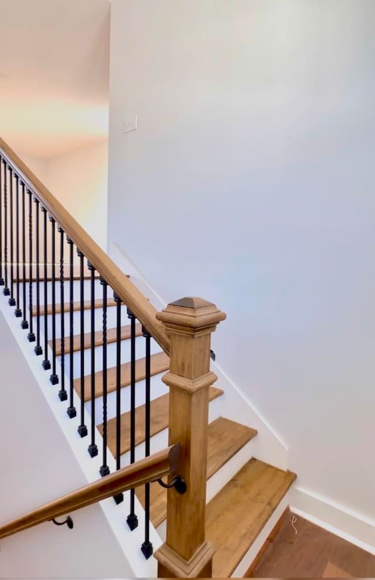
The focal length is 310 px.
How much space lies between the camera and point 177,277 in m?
2.25

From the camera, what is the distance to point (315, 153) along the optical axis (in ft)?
5.37

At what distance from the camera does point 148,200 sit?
94.1 inches

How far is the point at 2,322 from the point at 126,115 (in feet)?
6.21

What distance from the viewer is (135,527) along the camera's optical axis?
1077mm

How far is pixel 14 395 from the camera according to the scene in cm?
153

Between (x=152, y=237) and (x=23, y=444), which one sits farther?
(x=152, y=237)

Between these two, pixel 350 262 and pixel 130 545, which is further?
pixel 350 262

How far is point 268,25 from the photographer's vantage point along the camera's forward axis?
1759 millimetres

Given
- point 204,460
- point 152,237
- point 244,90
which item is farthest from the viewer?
point 152,237

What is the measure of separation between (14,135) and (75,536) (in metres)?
5.81

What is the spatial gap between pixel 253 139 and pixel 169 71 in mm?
928

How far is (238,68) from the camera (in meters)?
1.89

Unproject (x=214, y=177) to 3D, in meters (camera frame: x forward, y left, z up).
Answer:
(2.02, -0.18, 0.73)

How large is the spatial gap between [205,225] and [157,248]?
17.8 inches

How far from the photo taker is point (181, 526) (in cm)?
81

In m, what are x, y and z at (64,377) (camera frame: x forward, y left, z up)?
(1.43, 0.57, -0.41)

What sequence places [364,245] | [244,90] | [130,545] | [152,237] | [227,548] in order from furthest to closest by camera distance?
[152,237] → [244,90] → [364,245] → [227,548] → [130,545]

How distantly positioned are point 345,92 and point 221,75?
0.80 metres

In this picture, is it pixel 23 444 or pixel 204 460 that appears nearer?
pixel 204 460

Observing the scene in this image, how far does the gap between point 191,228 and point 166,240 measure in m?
0.24

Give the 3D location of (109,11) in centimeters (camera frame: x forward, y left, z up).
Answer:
(262, 66, 235)

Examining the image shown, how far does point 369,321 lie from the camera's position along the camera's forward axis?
1.51m
